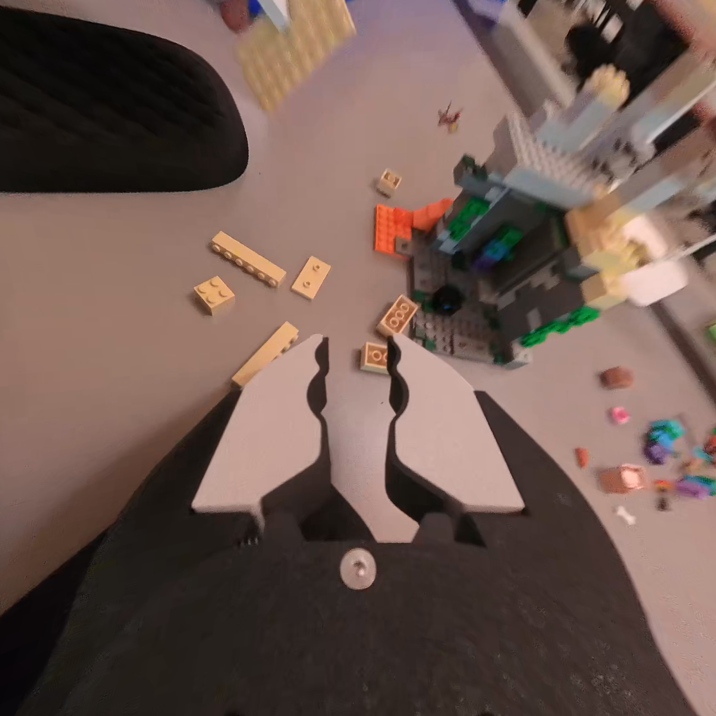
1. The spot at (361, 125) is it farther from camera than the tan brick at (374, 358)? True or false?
true
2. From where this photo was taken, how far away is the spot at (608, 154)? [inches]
I'd estimate 7.4 in.
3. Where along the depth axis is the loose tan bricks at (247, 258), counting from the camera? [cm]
About 19.3 cm.
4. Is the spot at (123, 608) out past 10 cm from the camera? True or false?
false
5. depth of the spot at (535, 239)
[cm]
It's 22.9 cm away.
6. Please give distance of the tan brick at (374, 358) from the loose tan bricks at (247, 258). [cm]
They're about 10.3 cm apart.
